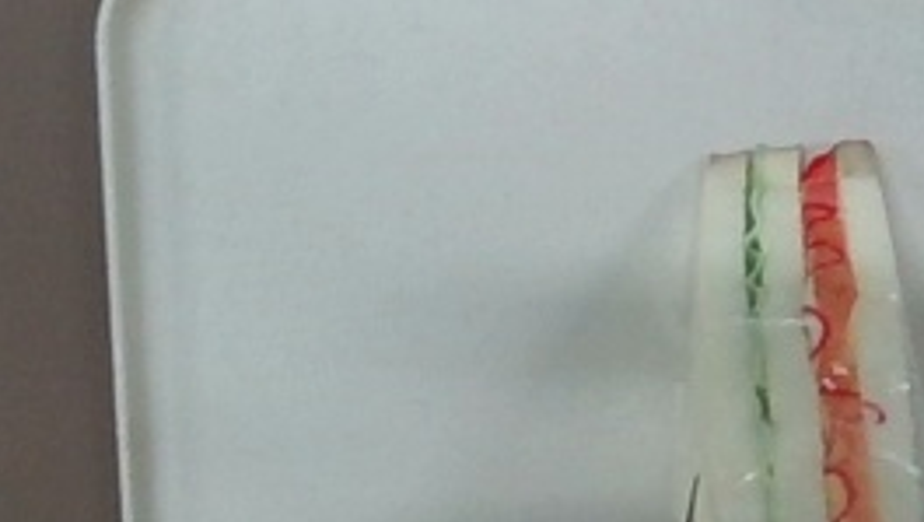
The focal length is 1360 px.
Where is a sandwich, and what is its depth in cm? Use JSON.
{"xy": [799, 415], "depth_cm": 32.9}
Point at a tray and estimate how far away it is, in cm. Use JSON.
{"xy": [365, 138], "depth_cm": 38.2}
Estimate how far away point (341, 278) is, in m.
0.39
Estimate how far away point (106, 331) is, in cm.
39.4
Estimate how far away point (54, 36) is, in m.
0.38
